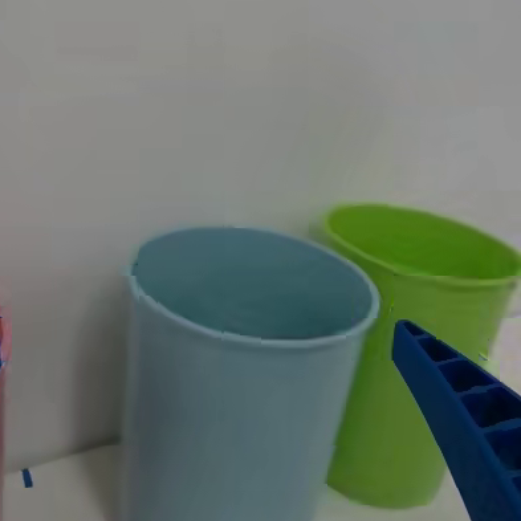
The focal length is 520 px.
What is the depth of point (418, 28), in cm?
49.8
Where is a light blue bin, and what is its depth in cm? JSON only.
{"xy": [239, 378], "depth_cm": 28.1}
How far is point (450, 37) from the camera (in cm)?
52.1
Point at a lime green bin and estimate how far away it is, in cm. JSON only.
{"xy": [460, 287], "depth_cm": 36.9}
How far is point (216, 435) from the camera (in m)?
0.298
